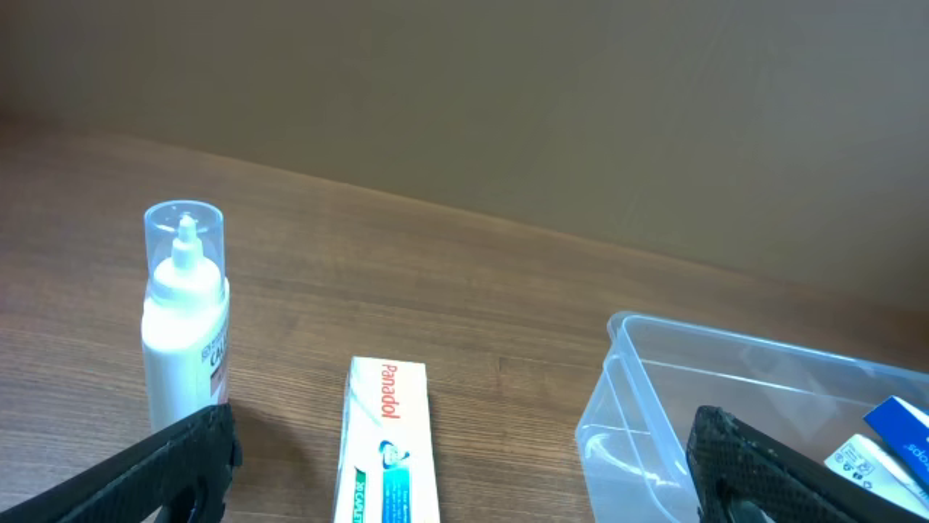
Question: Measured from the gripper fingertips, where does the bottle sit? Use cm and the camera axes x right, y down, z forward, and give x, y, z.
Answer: (-11.8, -1.4, 10.3)

